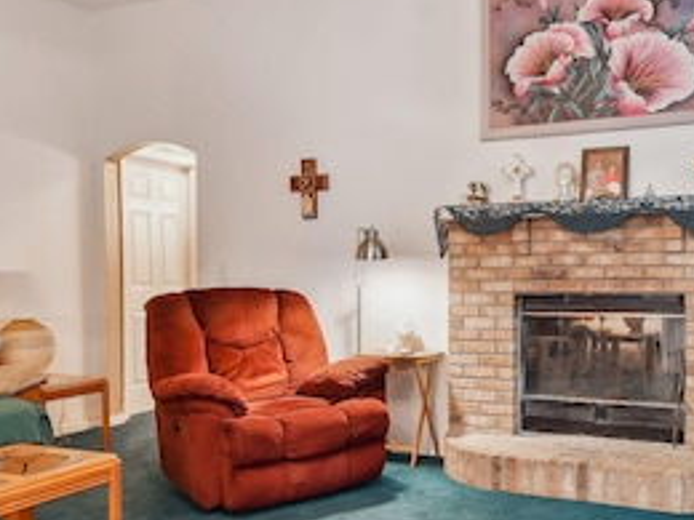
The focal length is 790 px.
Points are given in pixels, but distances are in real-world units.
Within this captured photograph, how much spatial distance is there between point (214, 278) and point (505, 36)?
8.21 ft

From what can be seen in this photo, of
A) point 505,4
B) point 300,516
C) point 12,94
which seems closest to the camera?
point 300,516

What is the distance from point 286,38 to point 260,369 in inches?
85.2

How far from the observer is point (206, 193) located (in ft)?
17.9

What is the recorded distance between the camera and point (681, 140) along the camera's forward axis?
3774mm

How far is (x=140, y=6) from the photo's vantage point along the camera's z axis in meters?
5.75

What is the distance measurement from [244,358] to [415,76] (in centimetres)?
188

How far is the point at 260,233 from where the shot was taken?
17.1 ft

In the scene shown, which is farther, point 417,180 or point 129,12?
point 129,12

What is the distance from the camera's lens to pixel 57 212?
568 cm

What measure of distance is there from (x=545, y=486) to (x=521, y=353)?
82cm

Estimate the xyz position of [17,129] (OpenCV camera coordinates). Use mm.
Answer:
(-2064, -841, 5440)

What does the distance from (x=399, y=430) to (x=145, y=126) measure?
9.11 ft

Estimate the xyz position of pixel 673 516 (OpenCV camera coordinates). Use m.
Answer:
(1.44, 1.13, 3.27)

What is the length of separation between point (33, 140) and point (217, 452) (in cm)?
295

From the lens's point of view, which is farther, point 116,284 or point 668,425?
point 116,284

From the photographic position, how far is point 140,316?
6037 millimetres

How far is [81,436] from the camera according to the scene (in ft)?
17.7

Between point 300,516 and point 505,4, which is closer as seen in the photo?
point 300,516

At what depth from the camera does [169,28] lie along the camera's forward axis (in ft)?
18.4

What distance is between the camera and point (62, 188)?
18.8ft

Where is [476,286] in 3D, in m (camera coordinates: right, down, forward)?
(0.73, 0.15, 4.31)

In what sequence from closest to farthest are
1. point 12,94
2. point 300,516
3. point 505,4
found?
point 300,516, point 505,4, point 12,94
